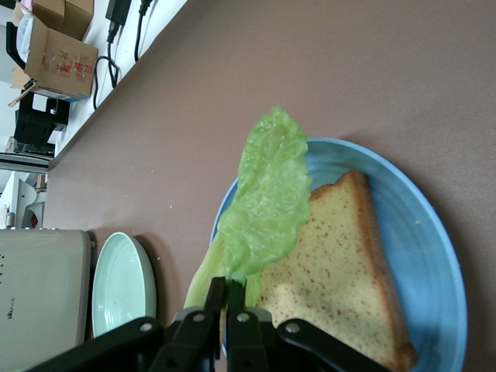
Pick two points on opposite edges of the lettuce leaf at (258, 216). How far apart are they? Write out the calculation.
Real size ~ 3.5 cm
Edges: (229, 205), (295, 231)
Apparent size = sqrt((295 - 229)**2 + (231 - 205)**2) = 71 px
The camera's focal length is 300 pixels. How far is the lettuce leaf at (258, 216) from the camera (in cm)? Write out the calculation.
Distance = focal length * real size / apparent size = 300 * 3.5 / 71 = 14.8 cm
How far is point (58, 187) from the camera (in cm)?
87.5
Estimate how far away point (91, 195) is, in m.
0.638
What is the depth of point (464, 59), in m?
0.170
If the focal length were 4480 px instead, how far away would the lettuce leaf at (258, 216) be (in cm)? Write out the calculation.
Distance = focal length * real size / apparent size = 4480 * 3.5 / 71 = 220.8 cm
